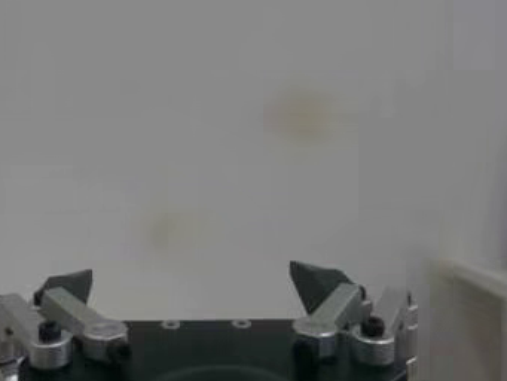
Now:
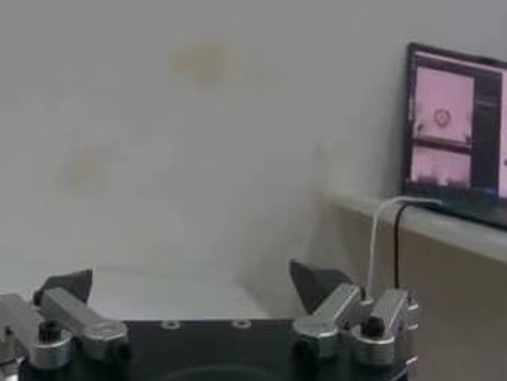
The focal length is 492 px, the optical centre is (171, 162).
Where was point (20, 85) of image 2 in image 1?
[99, 140]
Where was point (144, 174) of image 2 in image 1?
[230, 236]
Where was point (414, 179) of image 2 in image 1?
out of view
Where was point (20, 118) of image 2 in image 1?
[99, 174]
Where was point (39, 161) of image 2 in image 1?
[118, 220]
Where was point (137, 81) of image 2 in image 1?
[223, 134]
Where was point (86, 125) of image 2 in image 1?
[168, 182]
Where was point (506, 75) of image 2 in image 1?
out of view
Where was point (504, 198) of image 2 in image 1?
out of view
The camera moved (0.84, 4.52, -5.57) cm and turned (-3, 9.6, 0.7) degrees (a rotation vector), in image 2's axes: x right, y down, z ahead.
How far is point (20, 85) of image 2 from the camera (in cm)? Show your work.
Match in image 1: (99, 140)
Lens distortion: small
With the camera's turn undone = (99, 140) rotated by (3, -9.6, -0.7) degrees = (11, 114)
Shift in y = 114 - 85 = 29 px
Pixels from centre = 114 - 162 = -48 px
Depth = (focal length × move down - pixels from centre × move ahead) / shift = (492 × 4.52 - (-48) × (-5.57)) / 29 = (2223.84 - 267.36) / 29 = 1956.48 / 29 = 67.5 cm
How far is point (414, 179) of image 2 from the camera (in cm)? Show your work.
Match in image 1: out of view, so can't triangulate
Depth ≈ 78.4 cm
